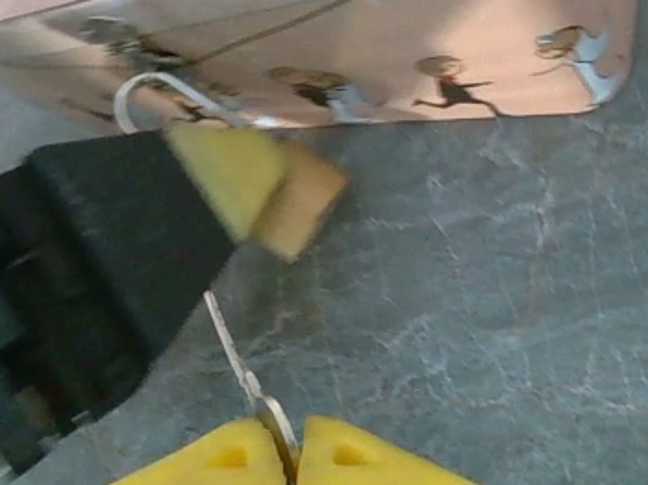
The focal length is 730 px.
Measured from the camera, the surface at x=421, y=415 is 19.4 centimetres away.
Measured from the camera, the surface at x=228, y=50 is 19.5 centimetres away.
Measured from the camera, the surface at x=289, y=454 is 8.3 centimetres away.
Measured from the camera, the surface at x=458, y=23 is 15.9 centimetres away.
